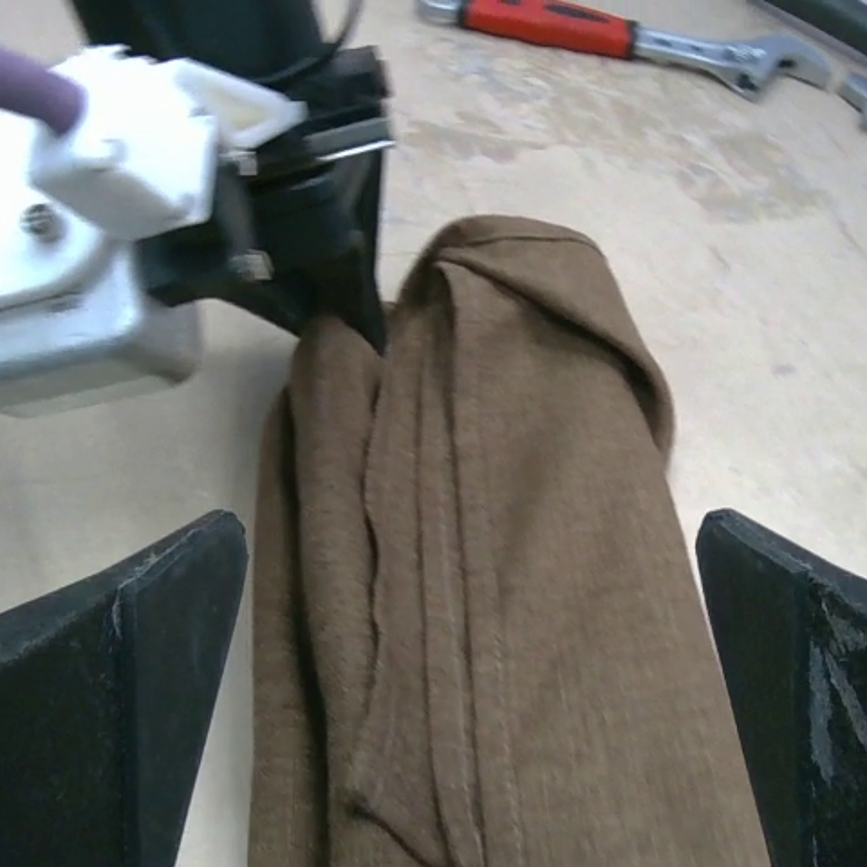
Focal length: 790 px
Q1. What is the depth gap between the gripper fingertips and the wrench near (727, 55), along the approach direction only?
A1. 39.3 cm

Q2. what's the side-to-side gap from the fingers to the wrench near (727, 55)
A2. Right 15.0 cm

